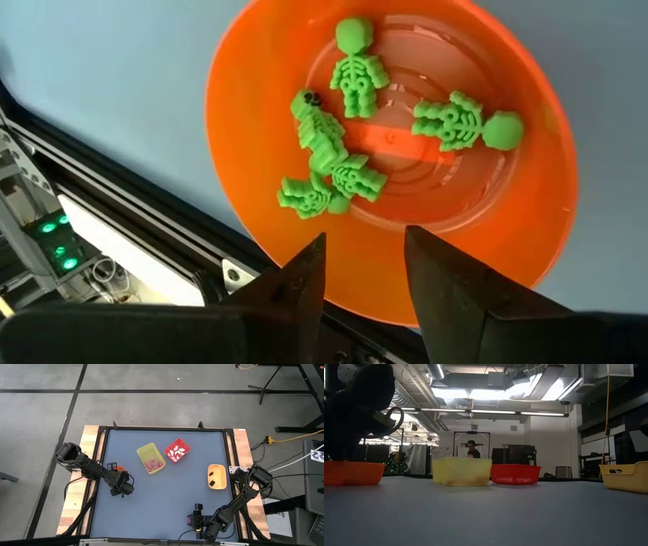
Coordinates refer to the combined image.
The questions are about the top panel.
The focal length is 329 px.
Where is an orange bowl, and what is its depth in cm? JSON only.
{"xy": [527, 131], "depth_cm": 10.4}
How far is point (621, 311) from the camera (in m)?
0.126
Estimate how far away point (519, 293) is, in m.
0.062
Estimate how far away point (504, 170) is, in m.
0.116
